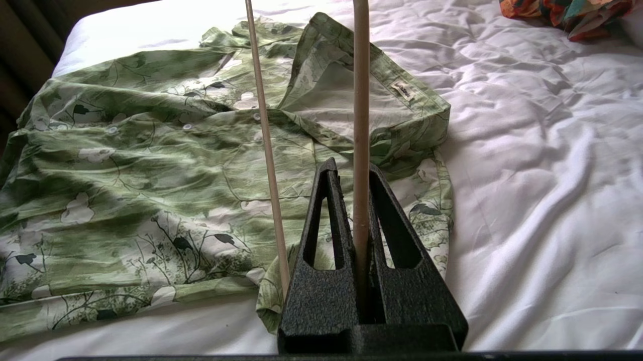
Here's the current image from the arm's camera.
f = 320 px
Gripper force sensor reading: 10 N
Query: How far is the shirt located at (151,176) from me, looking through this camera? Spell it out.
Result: four hundred twelve millimetres
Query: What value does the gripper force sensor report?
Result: 10 N
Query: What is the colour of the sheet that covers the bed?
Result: The sheet on the bed is white.
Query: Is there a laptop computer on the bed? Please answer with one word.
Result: No
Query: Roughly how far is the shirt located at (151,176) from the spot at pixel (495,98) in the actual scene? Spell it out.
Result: five hundred ten millimetres
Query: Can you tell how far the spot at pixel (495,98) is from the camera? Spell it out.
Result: four hundred ninety-six millimetres
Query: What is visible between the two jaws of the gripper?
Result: A pale, slender rod
